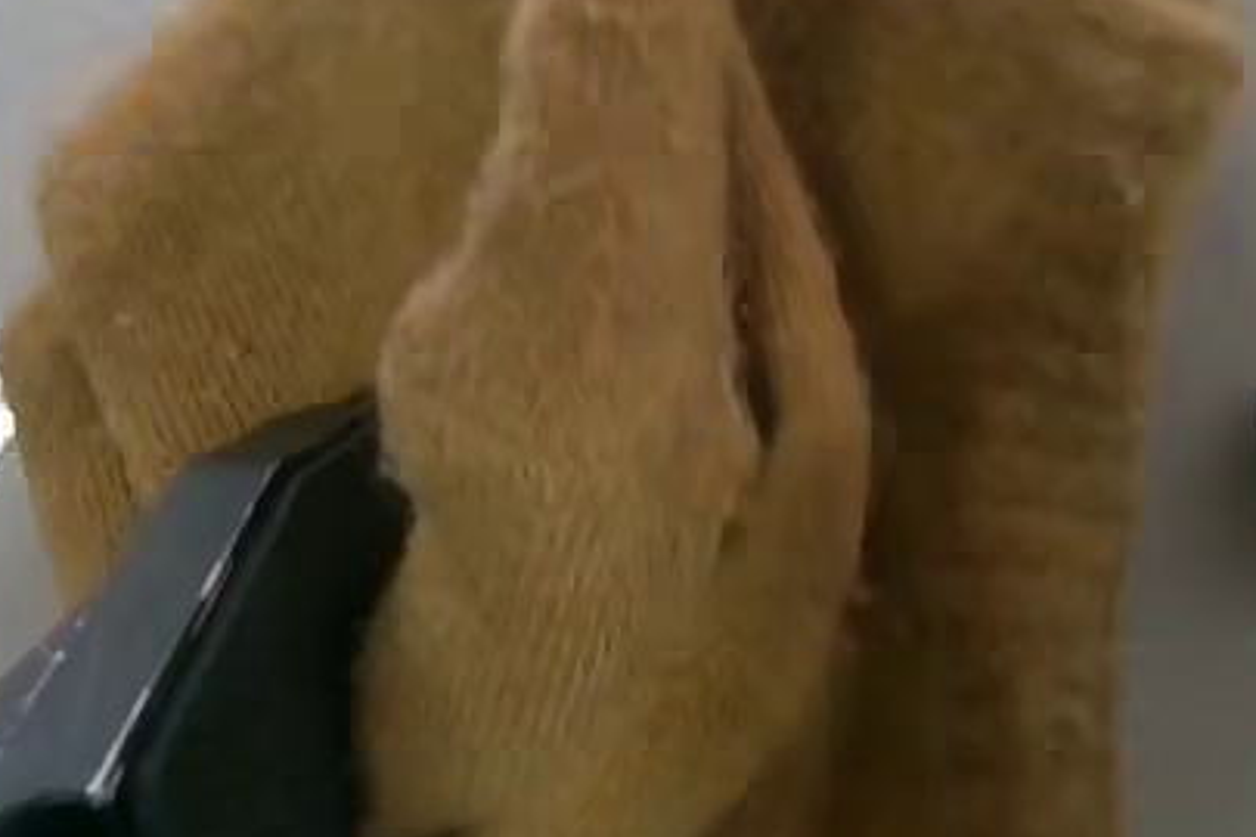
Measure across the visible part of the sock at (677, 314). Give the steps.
Actual size: about 8.4 cm
Endpoints: (44, 240), (1152, 371)
Size in pixels = sqrt((1152 - 44)^2 + (371 - 240)^2) = 1116 px
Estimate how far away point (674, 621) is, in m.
0.071
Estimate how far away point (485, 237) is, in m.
0.068
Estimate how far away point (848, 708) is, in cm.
8.4
